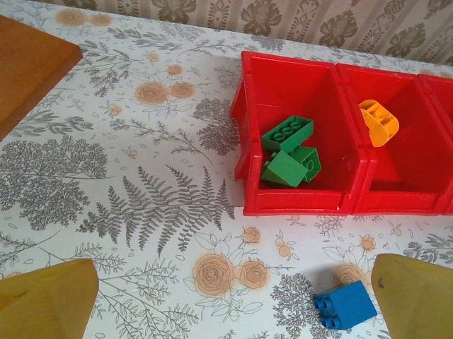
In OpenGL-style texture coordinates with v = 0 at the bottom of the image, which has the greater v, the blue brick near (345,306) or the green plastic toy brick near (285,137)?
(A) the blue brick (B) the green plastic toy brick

B

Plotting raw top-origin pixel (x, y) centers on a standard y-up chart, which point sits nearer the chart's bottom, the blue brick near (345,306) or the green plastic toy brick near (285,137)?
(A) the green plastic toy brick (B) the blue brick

A

